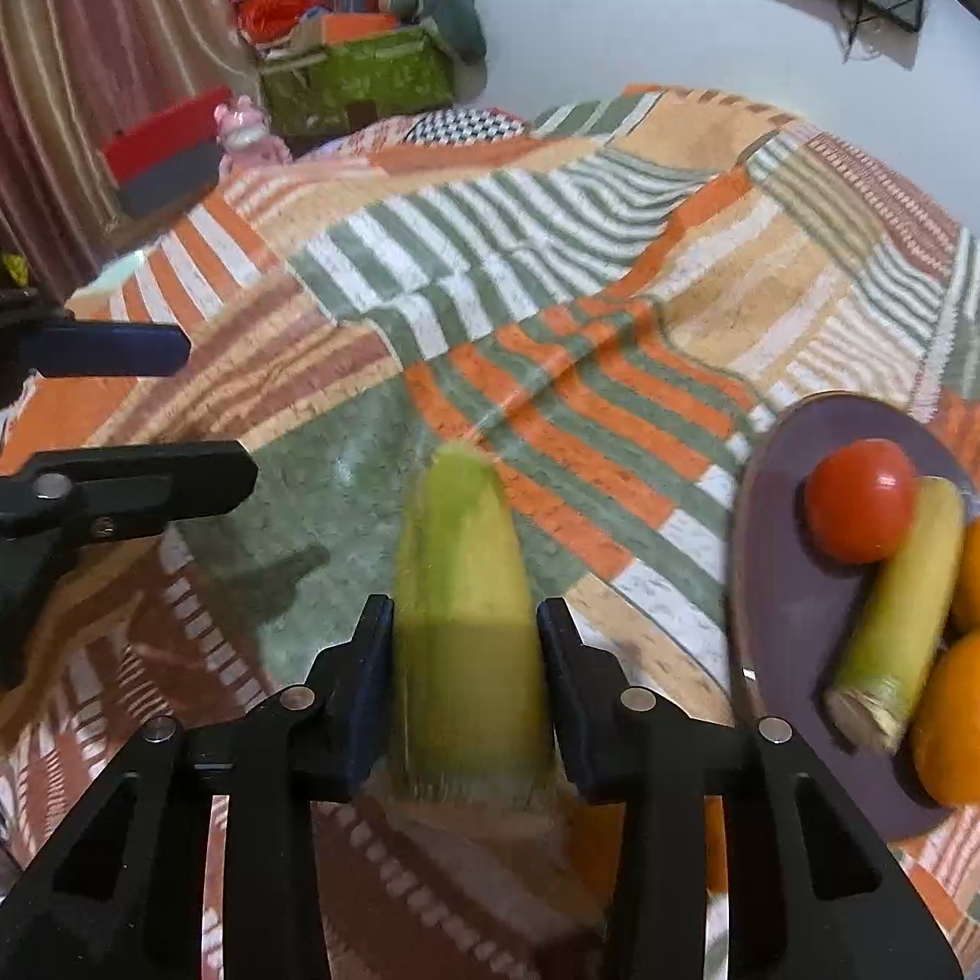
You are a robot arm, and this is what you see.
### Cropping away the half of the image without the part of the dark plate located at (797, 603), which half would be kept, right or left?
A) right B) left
A) right

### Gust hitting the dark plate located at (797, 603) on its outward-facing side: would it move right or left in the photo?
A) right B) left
B) left

